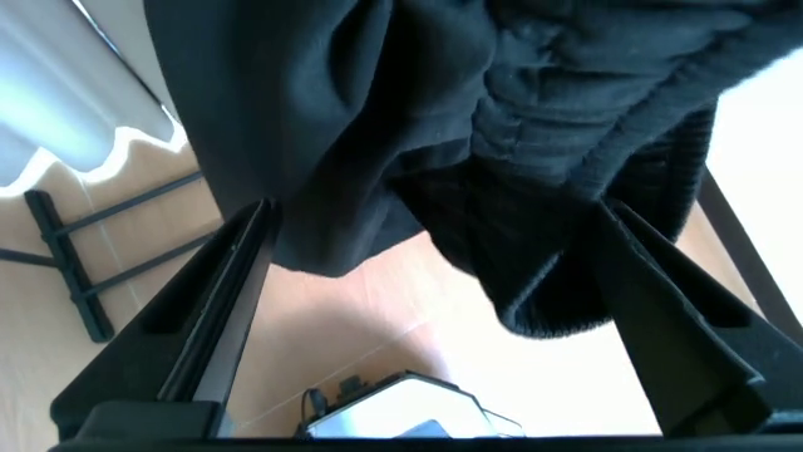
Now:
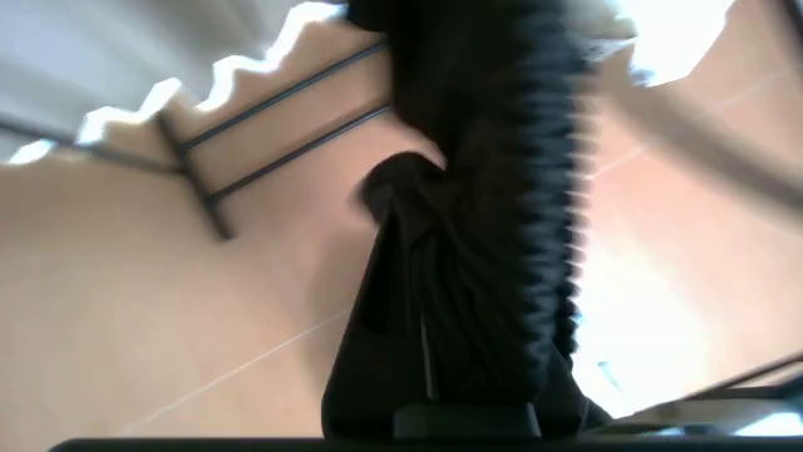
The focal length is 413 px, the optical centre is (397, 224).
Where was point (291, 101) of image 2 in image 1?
[200, 184]
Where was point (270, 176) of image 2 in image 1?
[167, 265]
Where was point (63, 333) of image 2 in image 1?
out of view
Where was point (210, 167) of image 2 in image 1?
[94, 253]
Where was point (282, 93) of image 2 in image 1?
[191, 175]
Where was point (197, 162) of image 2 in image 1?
[79, 247]
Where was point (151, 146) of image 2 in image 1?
[20, 226]
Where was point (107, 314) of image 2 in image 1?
out of view
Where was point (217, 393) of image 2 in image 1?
out of view
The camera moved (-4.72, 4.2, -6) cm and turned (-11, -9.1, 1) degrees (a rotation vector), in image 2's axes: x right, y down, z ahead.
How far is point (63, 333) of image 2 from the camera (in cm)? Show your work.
Match in image 1: out of view, so can't triangulate
Depth ≈ 113.0 cm
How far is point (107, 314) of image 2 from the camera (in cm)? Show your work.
Match in image 1: out of view, so can't triangulate
Depth ≈ 113.9 cm
